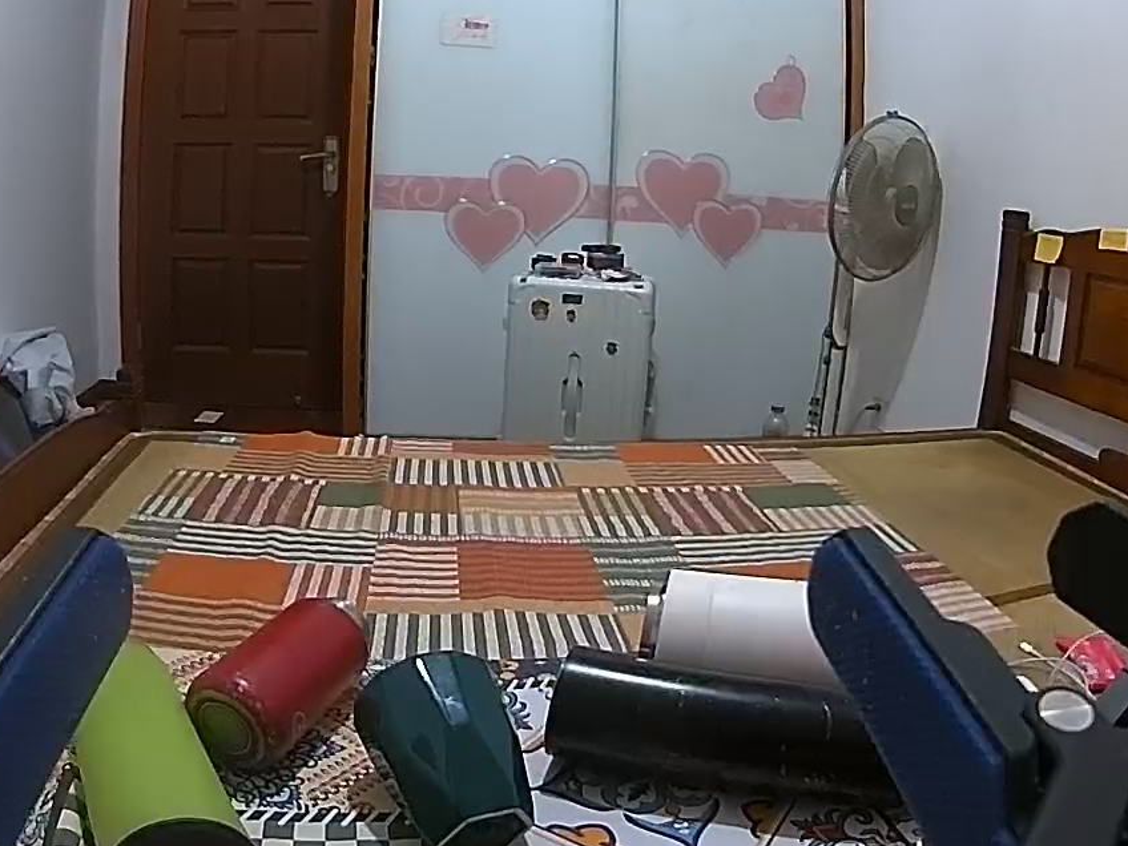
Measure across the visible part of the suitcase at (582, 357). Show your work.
True size ≈ 36.4 cm
Edges: (506, 354), (653, 361)
Size in the image = √((653 − 506)² + (361 − 354)²) = 147 px
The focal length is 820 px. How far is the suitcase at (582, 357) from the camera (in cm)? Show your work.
Distance = focal length × true size ÷ size in the image = 820 × 36.4 ÷ 147 = 203.0 cm
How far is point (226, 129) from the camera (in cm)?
282.5
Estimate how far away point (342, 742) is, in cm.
40.0
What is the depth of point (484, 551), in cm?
106.6
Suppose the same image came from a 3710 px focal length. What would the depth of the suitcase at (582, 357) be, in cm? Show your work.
Distance = focal length × true size ÷ size in the image = 3710 × 36.4 ÷ 147 = 918.7 cm
